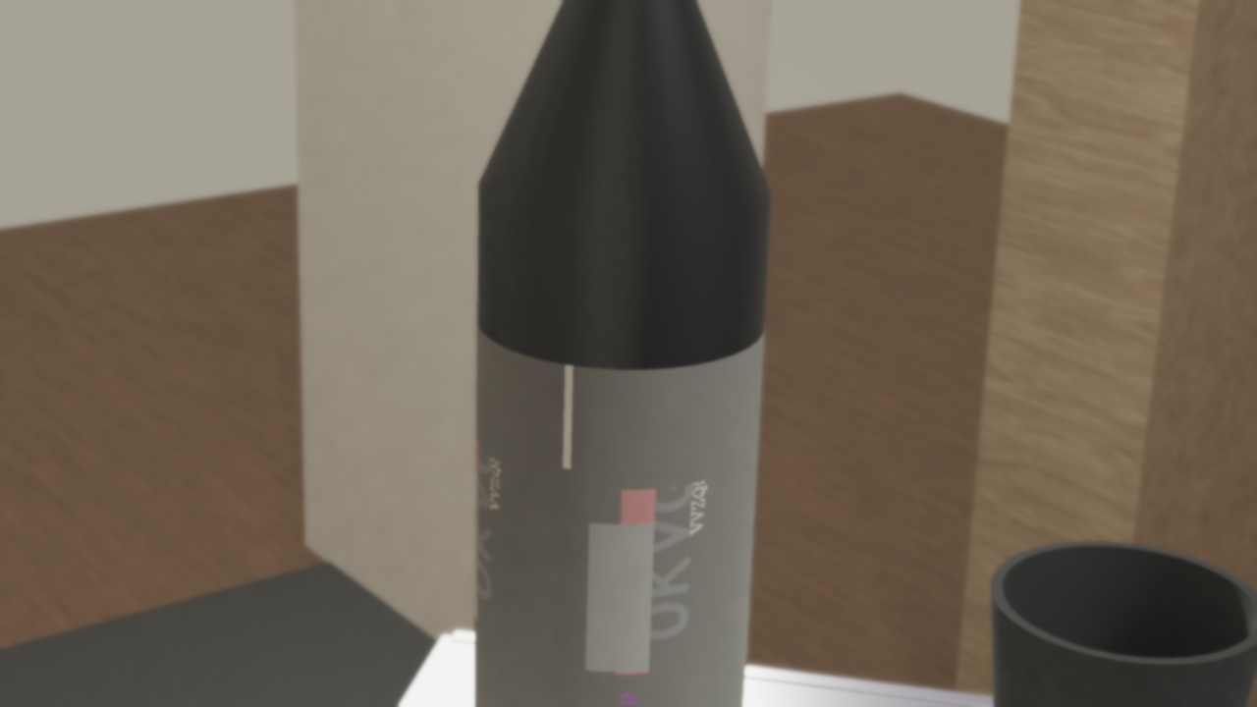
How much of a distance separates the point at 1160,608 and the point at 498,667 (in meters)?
0.178

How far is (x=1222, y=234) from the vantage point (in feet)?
8.313

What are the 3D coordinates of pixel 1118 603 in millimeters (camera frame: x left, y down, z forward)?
(-132, 67, 582)

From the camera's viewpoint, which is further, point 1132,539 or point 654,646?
point 1132,539

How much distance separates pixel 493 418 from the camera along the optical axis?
1.830 ft

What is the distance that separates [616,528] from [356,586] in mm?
1028

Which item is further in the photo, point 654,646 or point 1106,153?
point 1106,153

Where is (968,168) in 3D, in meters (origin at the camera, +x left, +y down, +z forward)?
(-0.946, -0.515, 6.001)

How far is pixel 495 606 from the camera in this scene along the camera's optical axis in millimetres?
574

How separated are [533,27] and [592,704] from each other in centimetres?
224.1

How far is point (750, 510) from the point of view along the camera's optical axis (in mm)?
576

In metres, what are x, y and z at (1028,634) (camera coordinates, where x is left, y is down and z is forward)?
(-0.098, 0.069, 0.530)

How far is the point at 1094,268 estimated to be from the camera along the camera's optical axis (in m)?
2.578

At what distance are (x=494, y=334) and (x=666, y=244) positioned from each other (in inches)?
2.15

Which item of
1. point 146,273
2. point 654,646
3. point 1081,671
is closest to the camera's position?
point 1081,671

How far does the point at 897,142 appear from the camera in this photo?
6248 millimetres

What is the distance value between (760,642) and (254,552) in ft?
2.813

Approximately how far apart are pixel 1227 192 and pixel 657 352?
2108 millimetres

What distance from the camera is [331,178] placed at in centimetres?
325.6

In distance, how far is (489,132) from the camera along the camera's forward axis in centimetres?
287.5

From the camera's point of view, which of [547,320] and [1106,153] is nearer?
[547,320]

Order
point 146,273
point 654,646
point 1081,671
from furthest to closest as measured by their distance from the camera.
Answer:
point 146,273 → point 654,646 → point 1081,671

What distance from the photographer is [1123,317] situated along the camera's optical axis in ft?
8.380
